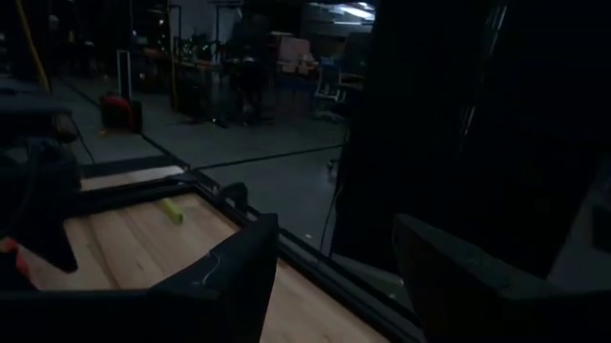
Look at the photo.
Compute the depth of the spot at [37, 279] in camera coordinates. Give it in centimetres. 44.3 centimetres
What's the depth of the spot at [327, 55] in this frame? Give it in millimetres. 4917 millimetres
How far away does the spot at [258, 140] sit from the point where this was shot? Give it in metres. 3.856 metres
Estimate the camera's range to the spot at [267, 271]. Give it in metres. 0.090 metres
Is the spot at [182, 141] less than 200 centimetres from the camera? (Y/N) N
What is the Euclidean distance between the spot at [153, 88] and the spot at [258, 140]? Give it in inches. 82.9 inches
